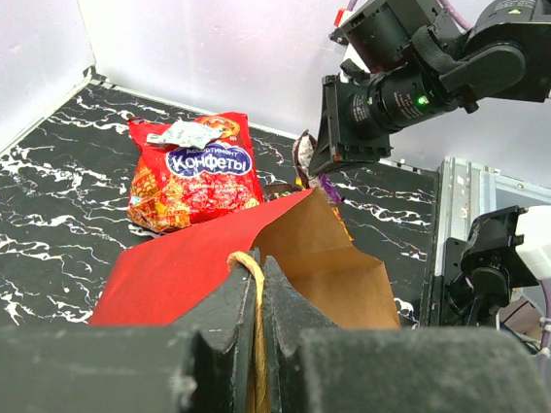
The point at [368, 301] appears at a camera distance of 12.7 in.
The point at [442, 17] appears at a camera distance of 12.5 in.
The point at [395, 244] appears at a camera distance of 22.5 in.
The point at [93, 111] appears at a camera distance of 28.2 in.
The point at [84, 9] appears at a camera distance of 28.6 in.
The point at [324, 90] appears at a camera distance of 17.4 in.
